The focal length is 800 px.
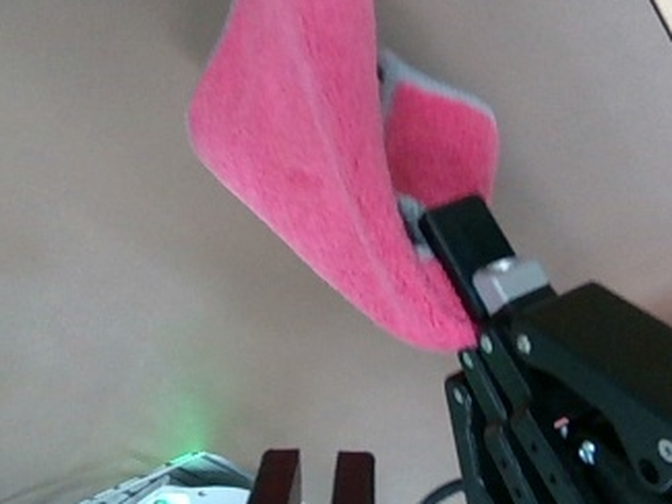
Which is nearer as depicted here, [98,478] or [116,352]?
[116,352]

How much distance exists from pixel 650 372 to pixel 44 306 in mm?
577

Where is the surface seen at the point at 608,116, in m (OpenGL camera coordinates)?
(0.211, 0.105, -0.606)

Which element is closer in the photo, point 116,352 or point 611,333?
point 611,333

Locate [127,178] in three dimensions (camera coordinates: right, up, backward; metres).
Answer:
(-0.157, 0.056, -0.610)

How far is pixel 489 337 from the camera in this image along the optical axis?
0.324m

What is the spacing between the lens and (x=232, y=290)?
719mm

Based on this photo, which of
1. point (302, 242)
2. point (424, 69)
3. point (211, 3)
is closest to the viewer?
point (302, 242)

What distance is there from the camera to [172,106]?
56.2 centimetres

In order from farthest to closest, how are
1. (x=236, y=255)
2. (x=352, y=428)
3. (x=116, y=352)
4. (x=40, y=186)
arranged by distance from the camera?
(x=352, y=428) → (x=116, y=352) → (x=236, y=255) → (x=40, y=186)

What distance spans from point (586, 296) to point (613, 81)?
30.4 centimetres

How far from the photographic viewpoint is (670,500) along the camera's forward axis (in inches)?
10.23

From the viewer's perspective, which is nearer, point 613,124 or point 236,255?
point 613,124

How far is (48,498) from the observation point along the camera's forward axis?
3.266 feet

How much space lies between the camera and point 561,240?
2.346 feet

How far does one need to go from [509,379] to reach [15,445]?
2.386 ft

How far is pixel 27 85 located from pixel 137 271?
203 mm

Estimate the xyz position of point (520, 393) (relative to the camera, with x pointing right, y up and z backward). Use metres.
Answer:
(0.071, -0.054, -0.309)

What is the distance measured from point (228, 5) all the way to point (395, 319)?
26.1 centimetres

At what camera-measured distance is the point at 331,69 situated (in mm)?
328

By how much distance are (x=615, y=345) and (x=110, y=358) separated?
0.598m

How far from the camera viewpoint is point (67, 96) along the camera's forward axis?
54.7cm

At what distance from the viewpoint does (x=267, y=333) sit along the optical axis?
773 mm
